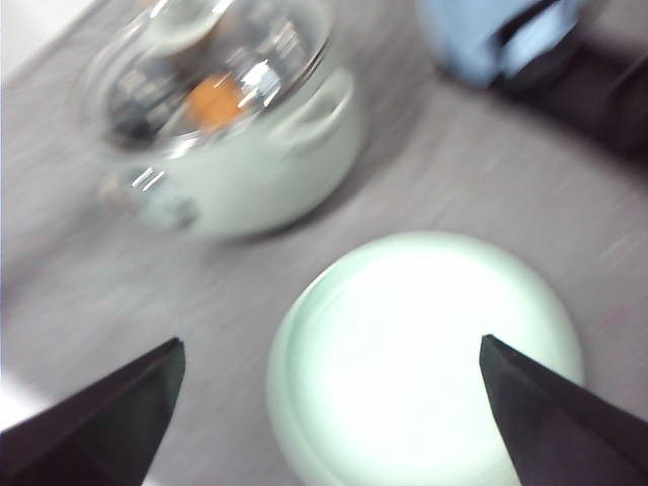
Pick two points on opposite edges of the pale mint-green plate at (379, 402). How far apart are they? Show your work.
Physical size ≈ 21.4 cm
Opposite edges: (270, 359), (580, 359)
Size in pixels = 580 − 270 = 310 px
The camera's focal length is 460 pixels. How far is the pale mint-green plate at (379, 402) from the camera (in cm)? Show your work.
Depth = focal length × physical size / size in pixels = 460 × 21.4 / 310 = 31.8 cm
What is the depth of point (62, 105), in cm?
67.9
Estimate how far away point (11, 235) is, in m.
0.542
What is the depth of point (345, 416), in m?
0.321
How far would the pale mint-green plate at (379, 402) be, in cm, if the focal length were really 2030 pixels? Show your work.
Depth = focal length × physical size / size in pixels = 2030 × 21.4 / 310 = 140.1 cm
